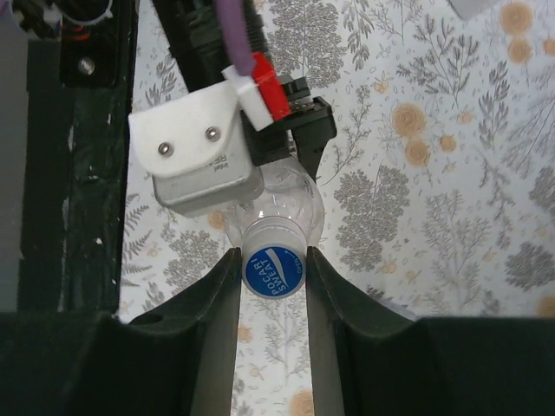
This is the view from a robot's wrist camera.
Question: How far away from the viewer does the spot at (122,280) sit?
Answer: 40.7 centimeters

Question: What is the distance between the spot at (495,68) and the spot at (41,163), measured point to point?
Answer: 56.4 centimeters

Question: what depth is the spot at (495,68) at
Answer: 40.7 centimeters

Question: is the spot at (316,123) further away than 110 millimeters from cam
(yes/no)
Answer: Yes

